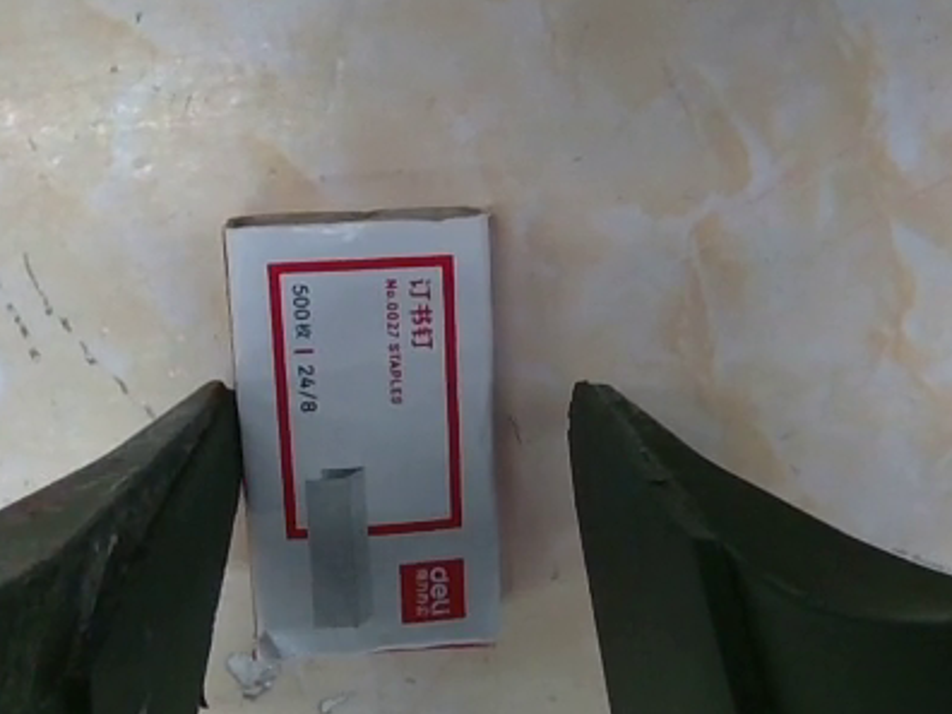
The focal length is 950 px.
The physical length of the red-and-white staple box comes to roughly 68 millimeters.
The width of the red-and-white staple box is 37 millimeters.
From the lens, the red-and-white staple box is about 140 millimeters away.
